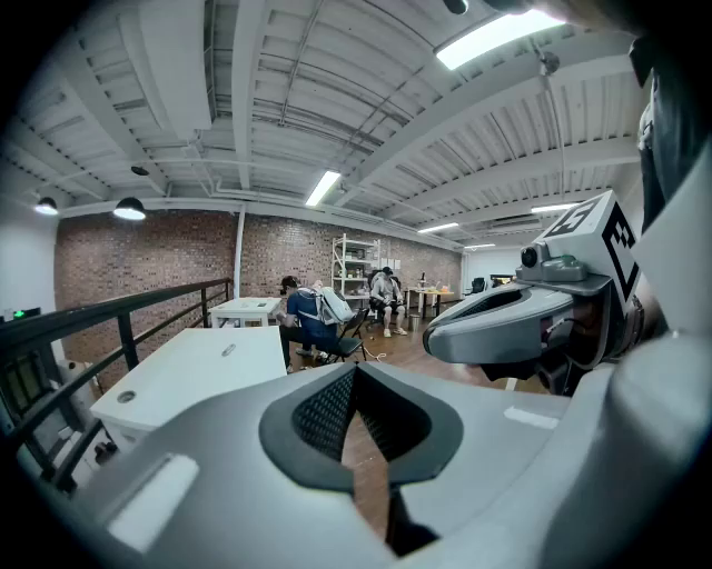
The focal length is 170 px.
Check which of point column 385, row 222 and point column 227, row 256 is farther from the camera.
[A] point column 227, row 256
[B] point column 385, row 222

[B]

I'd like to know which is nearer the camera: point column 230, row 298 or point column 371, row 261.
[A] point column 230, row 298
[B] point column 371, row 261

[A]

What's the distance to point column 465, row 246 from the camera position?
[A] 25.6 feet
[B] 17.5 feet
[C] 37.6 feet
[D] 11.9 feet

[B]

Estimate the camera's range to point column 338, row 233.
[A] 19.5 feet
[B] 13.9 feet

[B]

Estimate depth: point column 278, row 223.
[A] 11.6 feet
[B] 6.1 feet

[A]

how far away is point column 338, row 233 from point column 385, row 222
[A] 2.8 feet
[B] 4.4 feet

[B]

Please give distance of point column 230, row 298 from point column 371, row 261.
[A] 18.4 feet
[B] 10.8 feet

[B]

